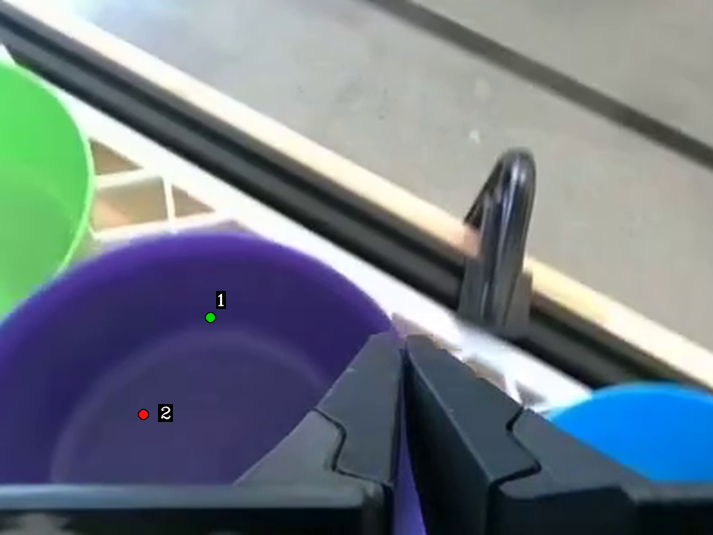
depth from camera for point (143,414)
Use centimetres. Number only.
16.4

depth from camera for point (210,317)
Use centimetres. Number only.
16.9

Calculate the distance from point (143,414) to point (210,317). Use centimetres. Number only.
3.2

